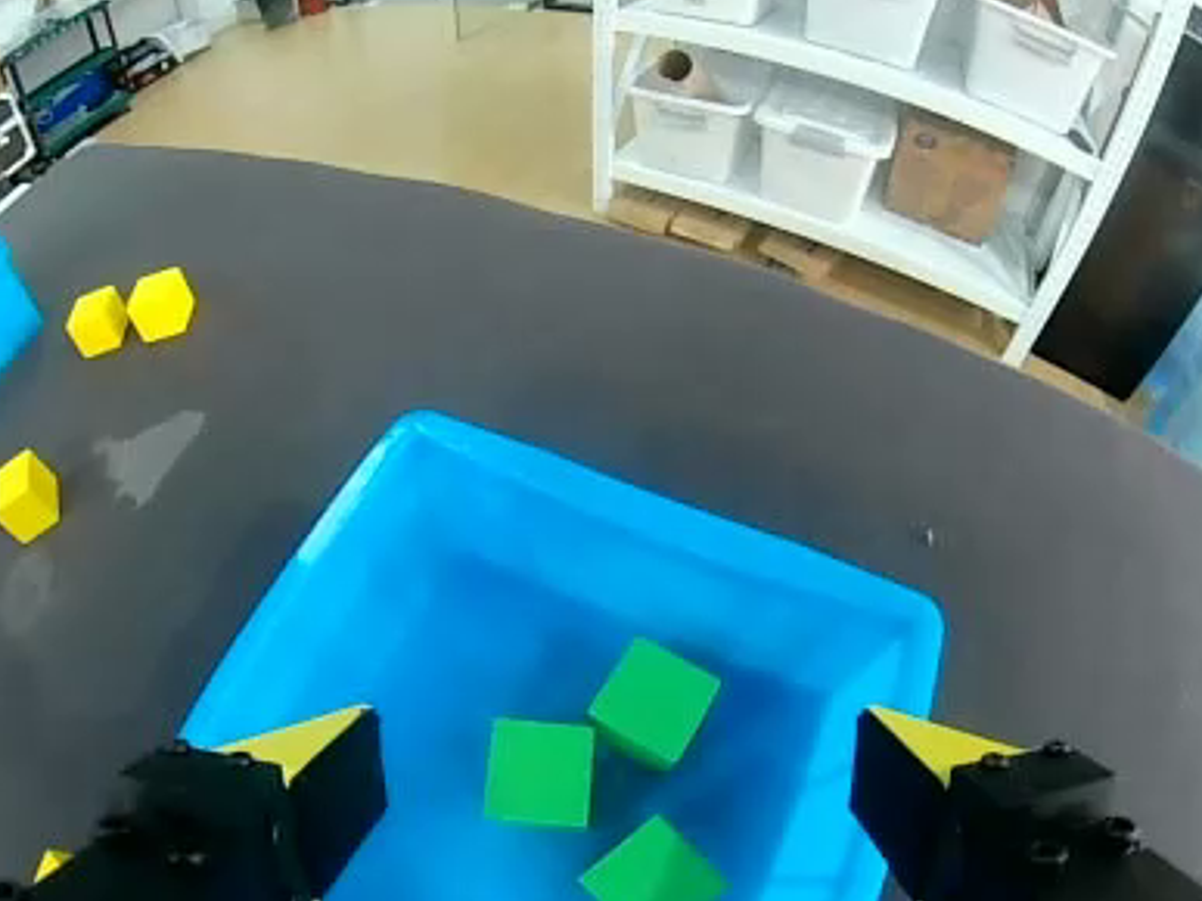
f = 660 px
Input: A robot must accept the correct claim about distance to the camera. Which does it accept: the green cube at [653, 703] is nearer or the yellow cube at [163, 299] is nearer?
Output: The green cube is nearer.
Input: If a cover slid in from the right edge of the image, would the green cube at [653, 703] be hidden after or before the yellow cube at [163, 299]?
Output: Before.
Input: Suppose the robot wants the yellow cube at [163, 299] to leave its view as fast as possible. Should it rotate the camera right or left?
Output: Right.
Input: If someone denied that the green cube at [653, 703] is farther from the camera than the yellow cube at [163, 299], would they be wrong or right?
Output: Right.
